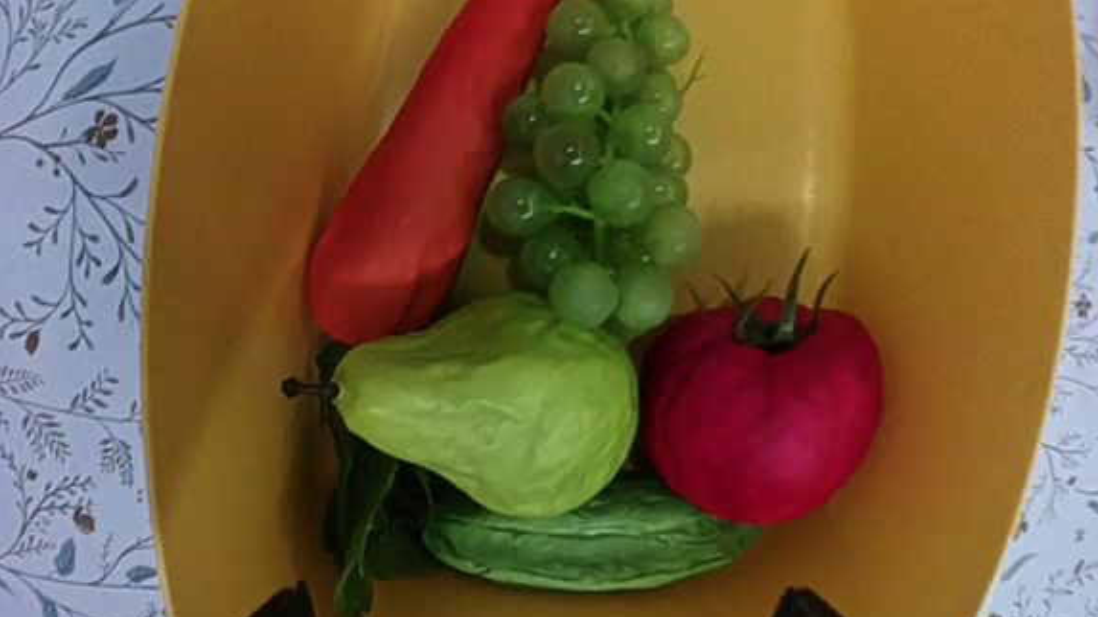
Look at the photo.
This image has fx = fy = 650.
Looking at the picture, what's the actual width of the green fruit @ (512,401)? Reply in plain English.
About 7.4 centimetres.
